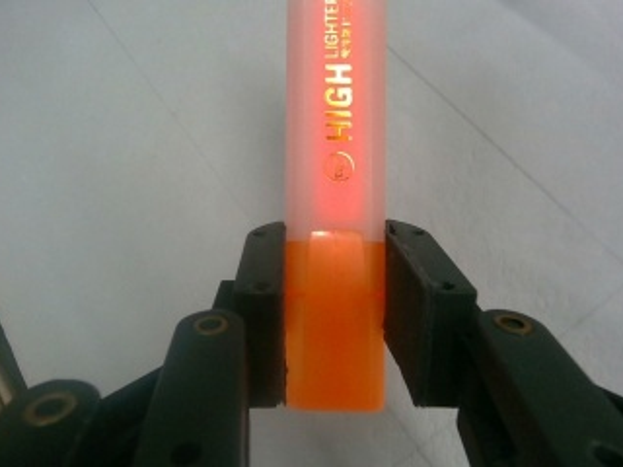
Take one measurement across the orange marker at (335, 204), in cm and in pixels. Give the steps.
True size: about 1.9 cm
Edges: (287, 204), (383, 205)
Apparent size = sqrt((383 - 287)^2 + (205 - 204)^2) = 96 px
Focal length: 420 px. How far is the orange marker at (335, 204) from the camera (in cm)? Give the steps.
Distance = focal length * true size / apparent size = 420 * 1.9 / 96 = 8.3 cm
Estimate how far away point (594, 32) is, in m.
0.168
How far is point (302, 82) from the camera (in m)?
0.084
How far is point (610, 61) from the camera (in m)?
0.164
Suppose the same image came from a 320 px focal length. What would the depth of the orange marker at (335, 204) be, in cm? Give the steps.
Distance = focal length * true size / apparent size = 320 * 1.9 / 96 = 6.3 cm
